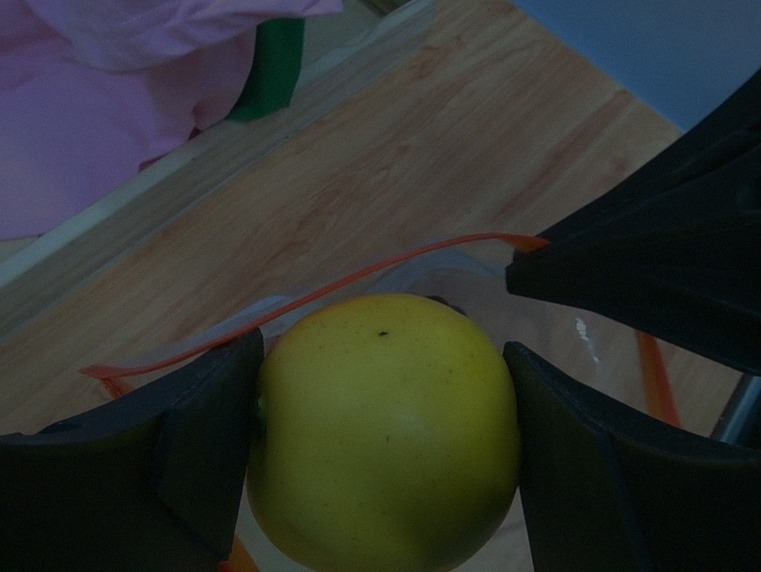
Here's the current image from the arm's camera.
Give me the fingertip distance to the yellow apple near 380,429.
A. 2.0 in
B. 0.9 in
A. 2.0 in
